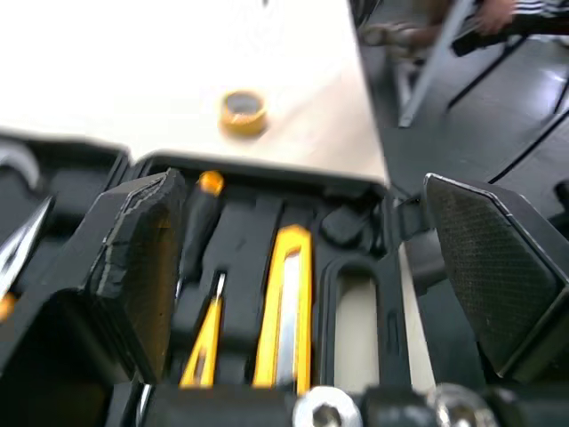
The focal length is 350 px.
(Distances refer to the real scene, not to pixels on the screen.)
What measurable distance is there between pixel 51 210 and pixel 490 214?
0.886ft

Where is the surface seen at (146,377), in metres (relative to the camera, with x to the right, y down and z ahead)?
(-0.028, 0.033, 0.071)

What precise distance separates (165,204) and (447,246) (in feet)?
0.23

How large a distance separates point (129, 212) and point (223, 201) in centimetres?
19.5

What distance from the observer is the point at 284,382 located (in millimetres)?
186

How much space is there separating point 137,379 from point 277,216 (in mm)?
189

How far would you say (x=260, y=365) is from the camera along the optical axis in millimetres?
191

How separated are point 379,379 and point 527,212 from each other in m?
0.16

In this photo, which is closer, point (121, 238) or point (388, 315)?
point (121, 238)

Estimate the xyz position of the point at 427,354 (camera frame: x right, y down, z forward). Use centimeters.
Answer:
(9.0, 8.9, 21.9)

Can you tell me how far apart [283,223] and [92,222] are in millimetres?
192

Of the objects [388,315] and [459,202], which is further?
[388,315]

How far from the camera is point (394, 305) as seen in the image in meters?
0.22

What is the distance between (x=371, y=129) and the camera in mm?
363

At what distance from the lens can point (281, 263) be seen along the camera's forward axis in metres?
0.23

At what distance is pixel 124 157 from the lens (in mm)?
271

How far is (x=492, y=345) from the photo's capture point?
0.07m

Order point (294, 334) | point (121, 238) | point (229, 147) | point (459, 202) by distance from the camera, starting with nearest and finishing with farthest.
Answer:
point (121, 238)
point (459, 202)
point (294, 334)
point (229, 147)

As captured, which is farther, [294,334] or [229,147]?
[229,147]

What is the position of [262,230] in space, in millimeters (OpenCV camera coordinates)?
(-16, 12, 248)

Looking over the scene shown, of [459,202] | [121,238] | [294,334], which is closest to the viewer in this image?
[121,238]

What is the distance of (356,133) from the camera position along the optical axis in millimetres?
355

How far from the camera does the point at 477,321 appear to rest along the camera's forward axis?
0.08 meters
